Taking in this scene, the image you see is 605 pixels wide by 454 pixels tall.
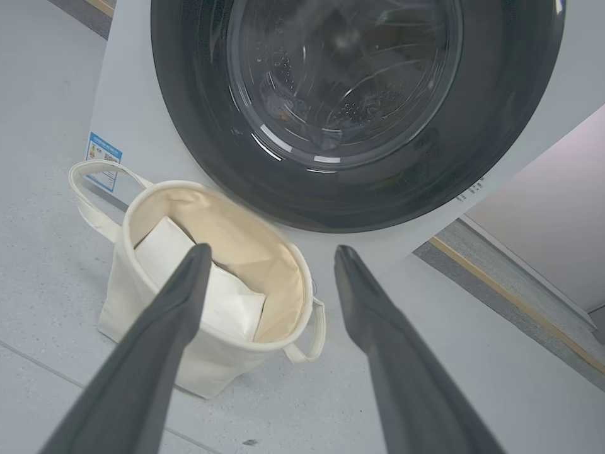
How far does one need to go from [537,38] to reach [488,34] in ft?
0.157

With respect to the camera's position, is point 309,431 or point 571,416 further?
point 571,416

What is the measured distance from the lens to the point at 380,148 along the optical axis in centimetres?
47.6

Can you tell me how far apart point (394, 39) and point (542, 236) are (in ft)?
5.281

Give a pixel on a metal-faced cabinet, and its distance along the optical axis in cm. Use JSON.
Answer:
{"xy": [593, 221], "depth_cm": 146.2}

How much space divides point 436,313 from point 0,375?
3.789 ft

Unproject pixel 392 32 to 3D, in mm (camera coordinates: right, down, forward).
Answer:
(117, -252, 395)

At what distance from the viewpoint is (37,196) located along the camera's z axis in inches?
21.81

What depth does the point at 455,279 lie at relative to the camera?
1.375m

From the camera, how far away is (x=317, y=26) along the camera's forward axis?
0.411m

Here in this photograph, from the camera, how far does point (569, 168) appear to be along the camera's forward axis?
1.358 m

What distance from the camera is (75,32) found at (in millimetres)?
968

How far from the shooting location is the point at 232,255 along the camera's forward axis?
0.595 metres

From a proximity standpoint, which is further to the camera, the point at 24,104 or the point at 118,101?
the point at 24,104

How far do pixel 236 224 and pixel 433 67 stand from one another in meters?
0.392

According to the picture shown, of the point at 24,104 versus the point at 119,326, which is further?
the point at 24,104

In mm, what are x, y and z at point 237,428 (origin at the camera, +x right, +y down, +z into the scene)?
(-108, 338, 512)

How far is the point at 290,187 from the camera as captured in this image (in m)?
0.492
